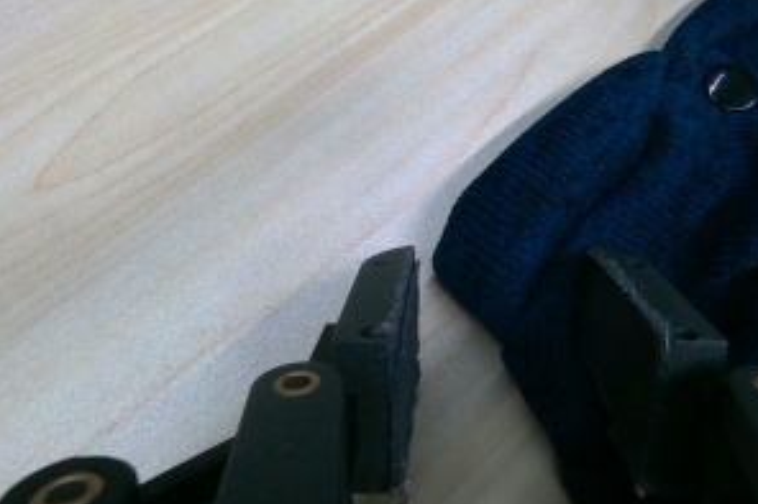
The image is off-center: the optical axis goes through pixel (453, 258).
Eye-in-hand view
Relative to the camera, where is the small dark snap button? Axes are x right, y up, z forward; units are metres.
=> (0.059, 0.036, 0.116)
